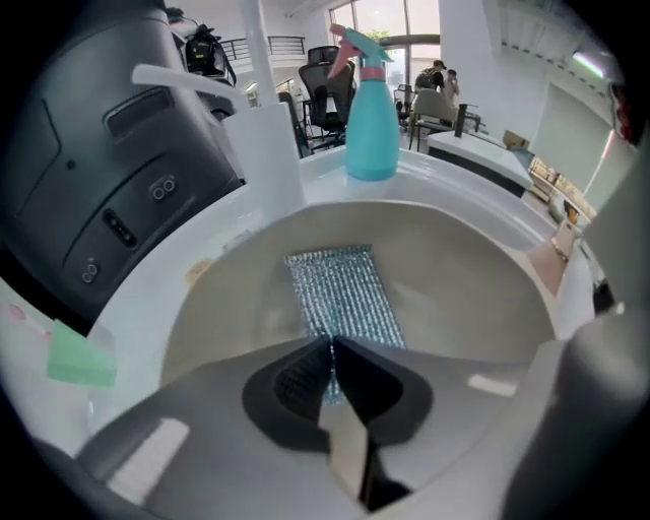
Given point column 334, row 142 and the scrubber located at column 340, row 291, the farther one from the lens is point column 334, row 142.
Going straight from point column 369, row 127 to the scrubber located at column 340, row 291 covers twenty centimetres.
The depth of point column 269, row 340 is fourteen centimetres.
The z-distance from the camera to point column 369, row 127 is sixteen centimetres.
The estimated depth of point column 319, row 209 from the camera is fourteen centimetres.
Between point column 308, row 293 and point column 461, row 177, the one that comes first in depth is point column 308, row 293.
